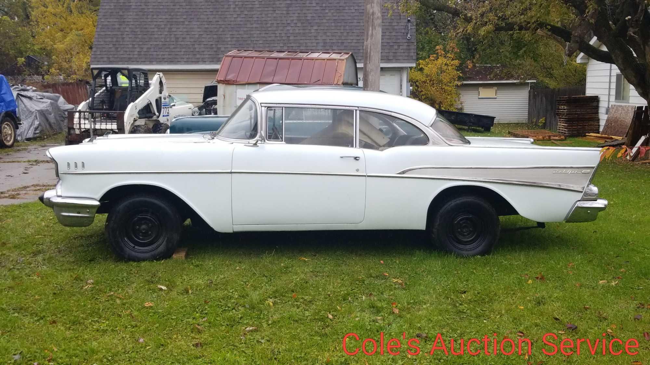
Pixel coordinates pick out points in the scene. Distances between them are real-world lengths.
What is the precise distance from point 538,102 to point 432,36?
7426mm

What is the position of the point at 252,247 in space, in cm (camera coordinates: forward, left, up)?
(607, 76, -68)

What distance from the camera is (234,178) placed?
5387 mm

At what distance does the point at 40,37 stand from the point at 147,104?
24.4 metres

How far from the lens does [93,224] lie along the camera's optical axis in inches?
276

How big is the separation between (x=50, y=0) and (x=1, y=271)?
33.9 meters

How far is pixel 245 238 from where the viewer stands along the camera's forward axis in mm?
6348

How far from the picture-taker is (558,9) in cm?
1123

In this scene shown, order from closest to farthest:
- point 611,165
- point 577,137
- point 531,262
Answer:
point 531,262 < point 611,165 < point 577,137

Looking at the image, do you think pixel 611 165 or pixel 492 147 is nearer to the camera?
pixel 492 147

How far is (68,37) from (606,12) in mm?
27559

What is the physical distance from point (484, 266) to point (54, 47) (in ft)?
107

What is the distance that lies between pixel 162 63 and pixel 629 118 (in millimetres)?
15670

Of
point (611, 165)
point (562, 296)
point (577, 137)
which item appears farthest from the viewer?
point (577, 137)

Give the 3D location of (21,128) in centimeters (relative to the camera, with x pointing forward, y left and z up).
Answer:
(1848, 973, 172)

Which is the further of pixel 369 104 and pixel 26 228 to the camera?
pixel 26 228

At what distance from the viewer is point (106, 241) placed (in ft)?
20.4

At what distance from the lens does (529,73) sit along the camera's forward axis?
31438 millimetres

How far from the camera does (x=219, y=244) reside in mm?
6133

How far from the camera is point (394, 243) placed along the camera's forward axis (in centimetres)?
630

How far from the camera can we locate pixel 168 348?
3850 mm

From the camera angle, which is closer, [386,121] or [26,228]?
[386,121]

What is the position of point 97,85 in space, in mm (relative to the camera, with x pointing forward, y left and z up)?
(15109, 5961, 2552)
